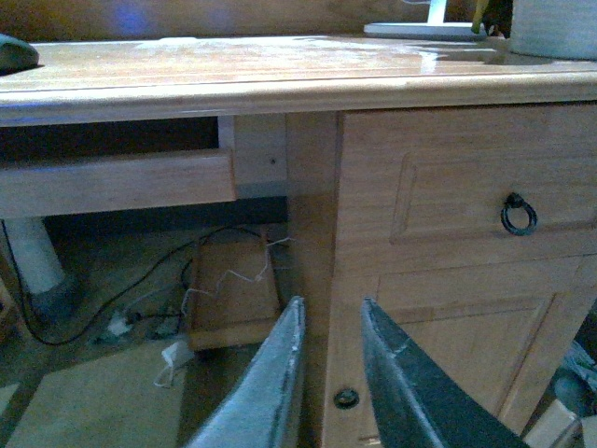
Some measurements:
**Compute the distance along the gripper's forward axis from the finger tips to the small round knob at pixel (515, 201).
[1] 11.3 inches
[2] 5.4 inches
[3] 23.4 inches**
1

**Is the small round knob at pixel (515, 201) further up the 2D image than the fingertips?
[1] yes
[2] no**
1

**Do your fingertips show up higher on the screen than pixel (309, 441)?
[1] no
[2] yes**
2

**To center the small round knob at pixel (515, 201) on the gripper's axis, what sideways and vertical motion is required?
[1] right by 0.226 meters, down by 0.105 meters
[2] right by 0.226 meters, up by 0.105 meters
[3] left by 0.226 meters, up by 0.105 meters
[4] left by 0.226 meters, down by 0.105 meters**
1

